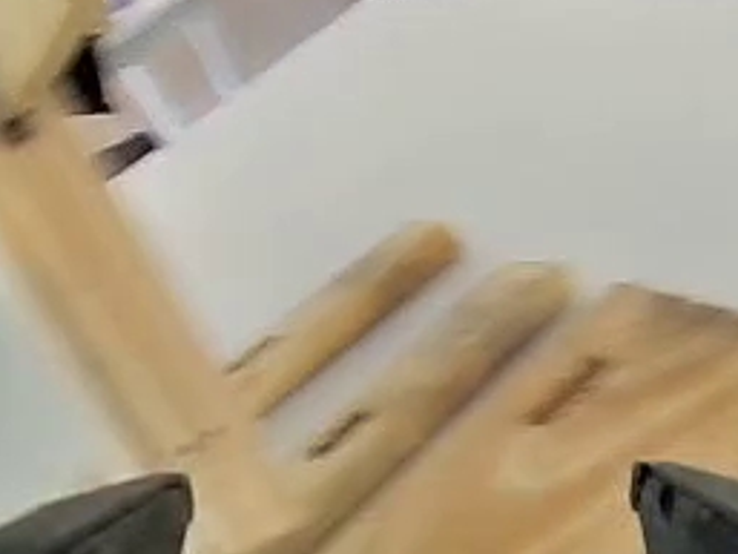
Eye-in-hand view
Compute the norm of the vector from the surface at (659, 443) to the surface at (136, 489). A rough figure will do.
About 180 mm.
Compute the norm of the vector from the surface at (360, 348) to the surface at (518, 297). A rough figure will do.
About 87 mm.
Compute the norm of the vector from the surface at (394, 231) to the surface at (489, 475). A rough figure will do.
About 207 mm.
